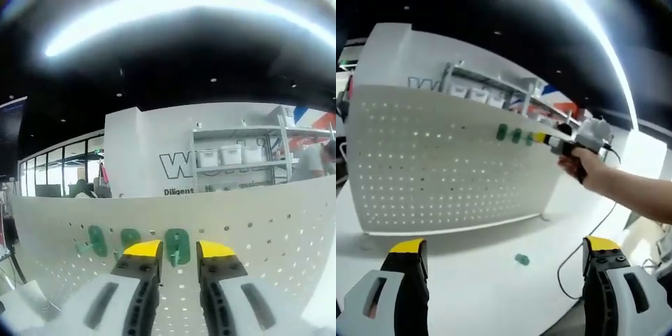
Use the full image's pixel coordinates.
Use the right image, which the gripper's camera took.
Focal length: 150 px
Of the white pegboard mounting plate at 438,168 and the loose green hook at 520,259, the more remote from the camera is the loose green hook.
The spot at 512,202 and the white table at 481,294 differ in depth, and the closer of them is the white table at 481,294.
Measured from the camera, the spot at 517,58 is two hundred sixty-three centimetres away.
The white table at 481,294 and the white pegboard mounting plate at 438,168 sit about thirty-one centimetres from each other.
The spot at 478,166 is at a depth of thirty-eight centimetres.
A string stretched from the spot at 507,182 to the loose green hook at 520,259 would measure twenty-four centimetres.
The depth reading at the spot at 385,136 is twenty-two centimetres.
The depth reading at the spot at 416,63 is one hundred seventy-nine centimetres.
